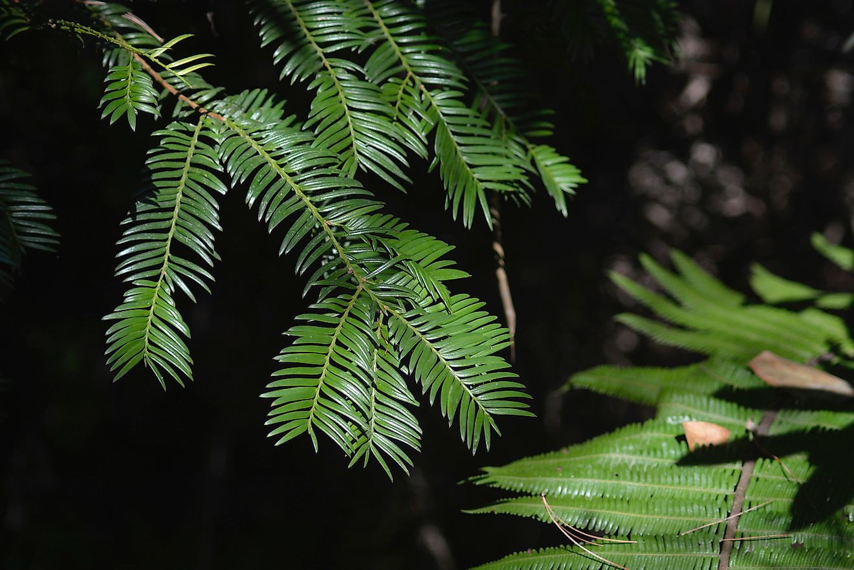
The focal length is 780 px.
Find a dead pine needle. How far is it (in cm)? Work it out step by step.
Location: (728, 518)
Opposite edges: (679, 535), (773, 501)
Size in the image = √((773 − 679)² + (535 − 501)²) = 100 px
Actual size ≈ 6.5 cm
Depth = focal length × actual size ÷ size in the image = 780 × 6.5 ÷ 100 = 50.7 cm
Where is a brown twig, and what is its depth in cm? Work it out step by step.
Location: (503, 275)
Opposite edges: (493, 195), (513, 361)
Size in the image = √((513 − 493)² + (361 − 195)²) = 167 px
Actual size ≈ 11.9 cm
Depth = focal length × actual size ÷ size in the image = 780 × 11.9 ÷ 167 = 55.6 cm
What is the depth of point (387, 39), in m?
0.524
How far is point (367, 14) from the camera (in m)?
0.535
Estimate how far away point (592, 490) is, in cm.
53.9
